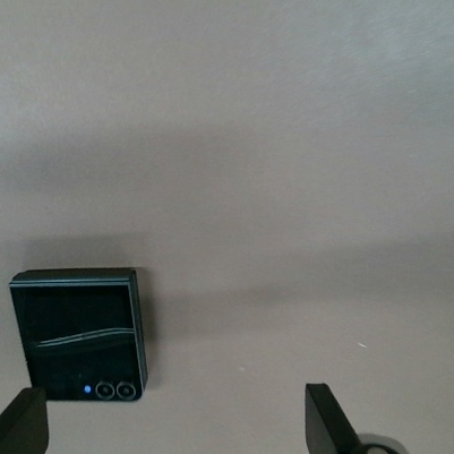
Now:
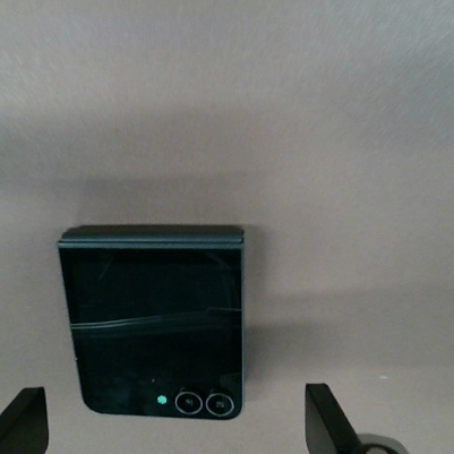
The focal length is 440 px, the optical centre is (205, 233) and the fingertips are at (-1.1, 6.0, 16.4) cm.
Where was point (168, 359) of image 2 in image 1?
[88, 360]
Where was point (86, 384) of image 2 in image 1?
[34, 379]
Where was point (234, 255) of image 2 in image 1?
[126, 290]
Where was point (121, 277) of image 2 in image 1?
[53, 306]
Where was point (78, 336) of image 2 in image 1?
[27, 348]
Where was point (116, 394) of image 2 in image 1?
[55, 386]
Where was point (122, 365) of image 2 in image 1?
[58, 365]
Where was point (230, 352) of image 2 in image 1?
[130, 355]
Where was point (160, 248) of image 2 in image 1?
[76, 286]
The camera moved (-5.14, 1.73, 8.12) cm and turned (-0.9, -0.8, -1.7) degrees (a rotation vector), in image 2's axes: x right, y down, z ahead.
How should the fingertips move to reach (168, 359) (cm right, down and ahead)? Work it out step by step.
Same point in image 1: (88, 360)
Lens distortion: small
Without the rotation = (88, 360) rotated by (0.9, 0.8, 1.7) degrees = (91, 349)
Disparity in x = 91 - 168 = -77 px
Pixels from centre = 91 - 205 = -114 px
Depth = (focal length × move right - pixels from centre × move ahead) / disparity = (440 × (-5.14) - (-114) × 8.12) / (-77) = (-2261.6 - (-925.68)) / (-77) = -1335.92 / (-77) = 17.3 cm
Right of the camera = (x - centre x) × depth / focal length = (168 - 205) × 17.3 / 440 = -1.5 cm
Down from the camera = (y - centre y) × depth / focal length = (359 - 233) × 17.3 / 440 = 5.0 cm
From the fingertips = (right, down, depth) - fingertips = (-1.5, 5.0, 17.3) - (-1.1, 6.0, 16.4) = (-0.4, -1.0, 0.9) cm
If I closed now, would that point be between the fingertips? maybe
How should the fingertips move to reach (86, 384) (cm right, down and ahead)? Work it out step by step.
Same point in image 1: (34, 379)
Lens distortion: small
Without the rotation = (34, 379) rotated by (0.9, 0.8, 1.7) degrees = (38, 366)
Disparity in x = 38 - 86 = -48 px
Pixels from centre = 38 - 205 = -167 px
Depth = (focal length × move right - pixels from centre × move ahead) / disparity = (440 × (-5.14) - (-167) × 8.12) / (-48) = (-2261.6 - (-1356.04)) / (-48) = -905.56 / (-48) = 18.9 cm
Right of the camera = (x - centre x) × depth / focal length = (86 - 205) × 18.9 / 440 = -5.1 cm
Down from the camera = (y - centre y) × depth / focal length = (384 - 233) × 18.9 / 440 = 6.5 cm
From the fingertips = (right, down, depth) - fingertips = (-5.1, 6.5, 18.9) - (-1.1, 6.0, 16.4) = (-4.0, 0.5, 2.5) cm
If I closed now, would that point be between the fingertips? no
